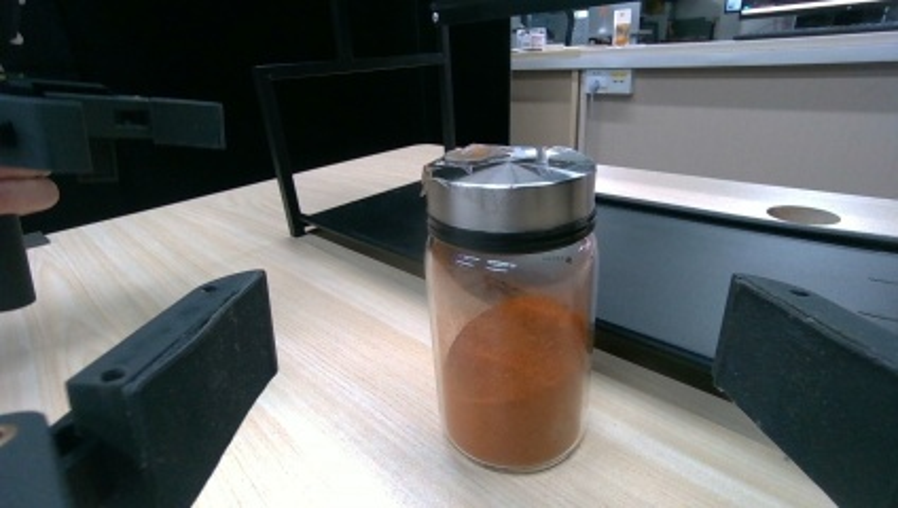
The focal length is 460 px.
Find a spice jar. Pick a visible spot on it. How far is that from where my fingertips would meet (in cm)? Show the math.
Where the fingertips would meet: at (484, 280), depth ≈ 11.2 cm
Spice jar: at (513, 250), depth ≈ 15.9 cm
Forward = object depth − fingertip depth = 15.9 − 11.2 = 4.7 cm
Right of the fingertips ≈ 1.4 cm
Down from the fingertips ≈ -0.8 cm
Total distance = √(forward² + right² + down²) = √(4.7² + 1.4² + (-0.8)²) = 5.0 cm
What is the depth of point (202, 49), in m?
1.286
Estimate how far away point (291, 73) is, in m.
0.418
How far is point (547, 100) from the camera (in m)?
1.866
